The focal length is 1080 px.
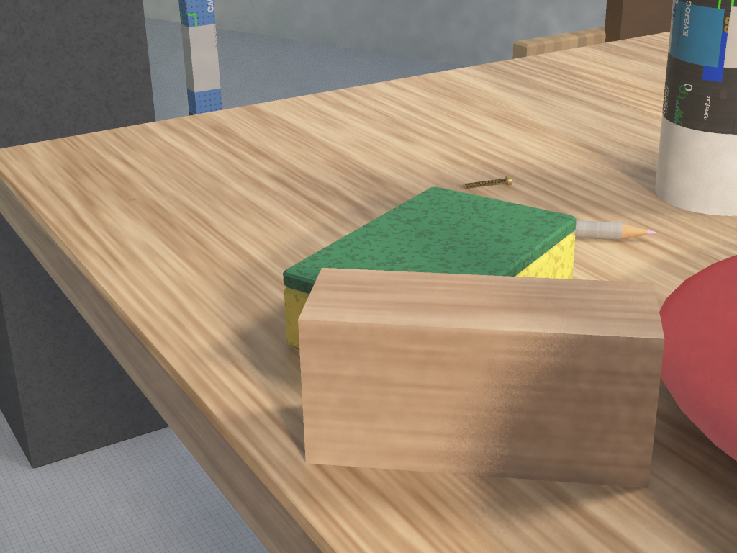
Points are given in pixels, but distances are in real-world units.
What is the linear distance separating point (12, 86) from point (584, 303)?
3.650ft

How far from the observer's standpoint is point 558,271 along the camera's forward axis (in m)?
0.430

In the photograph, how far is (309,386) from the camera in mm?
325

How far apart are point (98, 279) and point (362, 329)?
0.617 feet

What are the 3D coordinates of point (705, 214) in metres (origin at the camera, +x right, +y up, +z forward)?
(0.160, 0.029, 0.516)

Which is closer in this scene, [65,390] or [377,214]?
[377,214]

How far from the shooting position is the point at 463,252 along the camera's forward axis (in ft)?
1.327

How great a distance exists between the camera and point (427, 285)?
335 millimetres

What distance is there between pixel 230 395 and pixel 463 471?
0.298ft

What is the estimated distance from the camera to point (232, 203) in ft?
1.779

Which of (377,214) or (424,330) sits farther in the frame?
(377,214)

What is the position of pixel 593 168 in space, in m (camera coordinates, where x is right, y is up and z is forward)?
(0.120, 0.057, 0.578)

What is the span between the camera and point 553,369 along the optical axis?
31.0 cm

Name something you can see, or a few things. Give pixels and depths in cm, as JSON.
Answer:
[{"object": "bolt", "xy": [489, 183], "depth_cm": 55.3}]

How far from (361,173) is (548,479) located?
0.285 m

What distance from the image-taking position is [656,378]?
306 mm

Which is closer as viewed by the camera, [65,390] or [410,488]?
[410,488]

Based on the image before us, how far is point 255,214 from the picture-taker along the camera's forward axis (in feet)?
1.731
